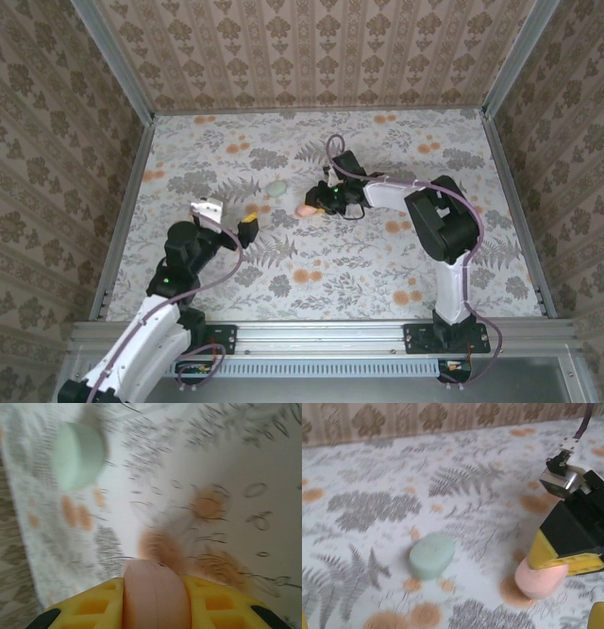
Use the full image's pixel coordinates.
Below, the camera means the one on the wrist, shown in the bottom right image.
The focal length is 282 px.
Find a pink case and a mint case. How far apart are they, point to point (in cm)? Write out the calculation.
Pink case: at (540, 578), depth ≈ 28.2 cm
Mint case: at (432, 555), depth ≈ 30.5 cm
Difference in the image plane ≈ 11.1 cm
Depth difference = 30.5 − 28.2 = 2.3 cm
Distance = √(difference in the image plane² + depth difference²) = √(11.1² + 2.3²) = 11.3 cm
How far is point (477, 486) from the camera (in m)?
0.463
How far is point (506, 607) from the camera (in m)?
0.295
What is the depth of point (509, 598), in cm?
30.2
